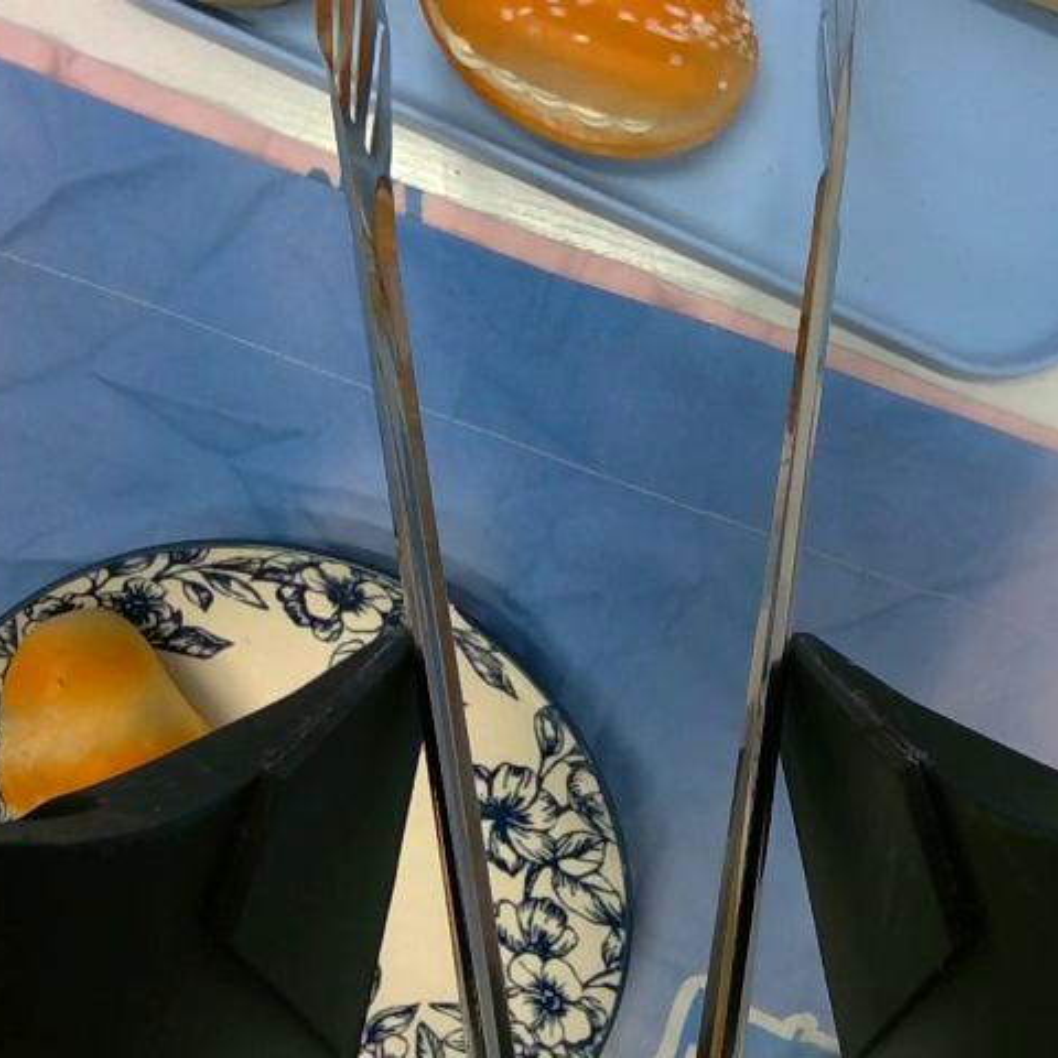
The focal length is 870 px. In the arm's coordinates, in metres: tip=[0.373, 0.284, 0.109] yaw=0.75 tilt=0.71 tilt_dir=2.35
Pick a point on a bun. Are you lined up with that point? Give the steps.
Bun: at (594, 67)
Where the gripper would land if lowered vertically: (612, 550)
Offset right in the picture ≈ -0.001 m
Offset up in the picture ≈ 0.117 m
Picture right, in the arm's axes = (cos(yaw), sin(yaw)) = (cos(0.75), sin(0.75)) = (0.732, 0.682)
Picture up, in the arm's axes = (-sin(yaw), cos(yaw)) = (-0.682, 0.732)
Move = offset right · picture right + offset up · picture up = -0.001 · (0.732, 0.682) + 0.117 · (-0.682, 0.732) = (-0.081, 0.085) m
Goal = tip + move = (0.373, 0.284) + (-0.081, 0.085) = (0.292, 0.369) m
Distance to move = √((-0.081)² + 0.085²) = 0.117 m
Lined up (within 0.02 m)? 0.117 ≥ 0.02, so no
